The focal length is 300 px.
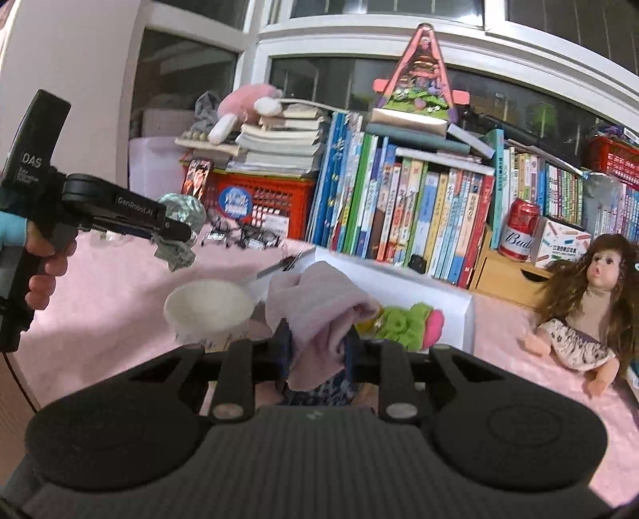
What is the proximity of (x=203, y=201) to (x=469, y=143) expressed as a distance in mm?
587

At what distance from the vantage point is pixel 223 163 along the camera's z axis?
0.649 m

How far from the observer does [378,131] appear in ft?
1.816

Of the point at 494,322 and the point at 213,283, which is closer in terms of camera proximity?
the point at 213,283

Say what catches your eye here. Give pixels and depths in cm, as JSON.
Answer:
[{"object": "soft pink cloth", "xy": [320, 308], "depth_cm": 12.5}]

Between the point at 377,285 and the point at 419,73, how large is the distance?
48.0 cm

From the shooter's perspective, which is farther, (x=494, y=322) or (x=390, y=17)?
(x=390, y=17)

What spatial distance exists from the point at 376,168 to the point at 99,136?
599 mm

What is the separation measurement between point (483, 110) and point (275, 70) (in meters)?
0.651

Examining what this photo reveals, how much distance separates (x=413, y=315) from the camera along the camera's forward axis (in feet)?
1.064

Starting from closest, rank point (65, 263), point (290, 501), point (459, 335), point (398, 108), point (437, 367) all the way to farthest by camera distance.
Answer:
1. point (290, 501)
2. point (437, 367)
3. point (65, 263)
4. point (459, 335)
5. point (398, 108)

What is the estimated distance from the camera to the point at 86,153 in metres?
0.456

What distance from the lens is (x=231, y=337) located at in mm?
211

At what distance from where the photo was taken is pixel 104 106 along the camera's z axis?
1.492 feet

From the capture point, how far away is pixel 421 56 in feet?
1.746

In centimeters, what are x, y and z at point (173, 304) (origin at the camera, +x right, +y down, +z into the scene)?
(-11.9, 4.1, 22.5)

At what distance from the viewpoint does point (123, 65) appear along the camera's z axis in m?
0.447

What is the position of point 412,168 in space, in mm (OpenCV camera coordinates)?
(191, -172, 556)
